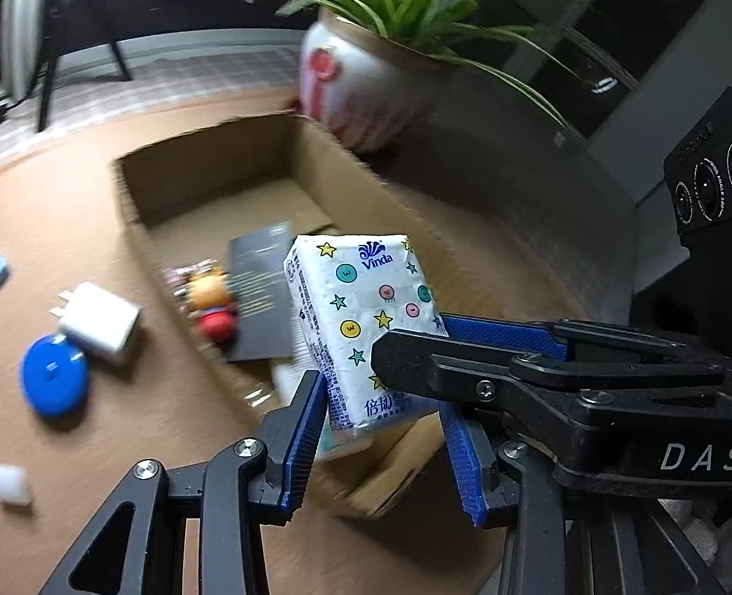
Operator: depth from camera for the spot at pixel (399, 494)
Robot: 14.4 cm
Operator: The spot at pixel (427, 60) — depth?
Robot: 25.6 cm
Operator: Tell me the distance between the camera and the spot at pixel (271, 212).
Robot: 28.2 cm
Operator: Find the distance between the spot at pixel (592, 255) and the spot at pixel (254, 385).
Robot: 60.6 cm
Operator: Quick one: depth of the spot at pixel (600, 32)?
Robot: 89.7 cm
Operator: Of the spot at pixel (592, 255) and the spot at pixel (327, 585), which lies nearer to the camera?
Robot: the spot at pixel (327, 585)
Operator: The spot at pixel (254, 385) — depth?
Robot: 20.7 cm
